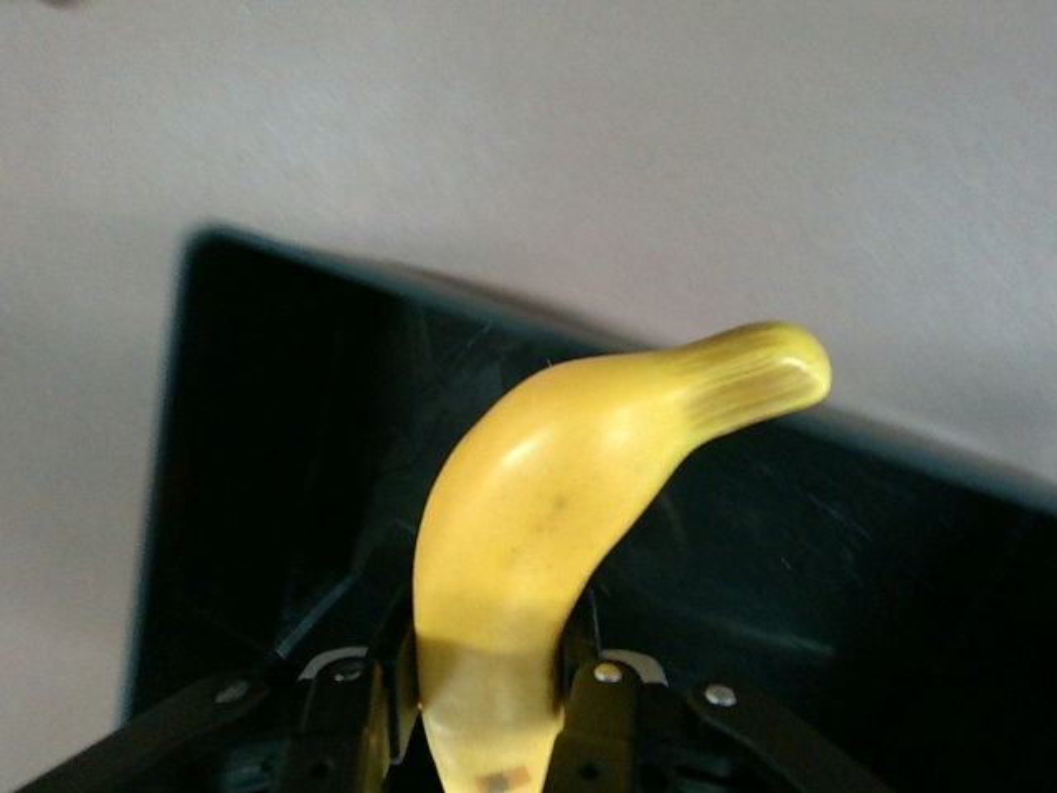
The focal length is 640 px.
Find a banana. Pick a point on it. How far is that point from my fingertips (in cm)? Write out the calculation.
Where the fingertips would meet: pixel (493, 645), depth ≈ 16.4 cm
Banana: pixel (540, 488), depth ≈ 12.0 cm
Forward = object depth − fingertip depth = 12.0 − 16.4 = -4.4 cm
Right of the fingertips ≈ 1.2 cm
Down from the fingertips ≈ -4.6 cm
Straight-line distance = √(forward² + right² + down²) = √((-4.4)² + 1.2² + (-4.6)²) = 6.5 cm
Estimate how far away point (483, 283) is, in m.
0.279
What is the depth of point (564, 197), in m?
0.264
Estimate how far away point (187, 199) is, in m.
0.299
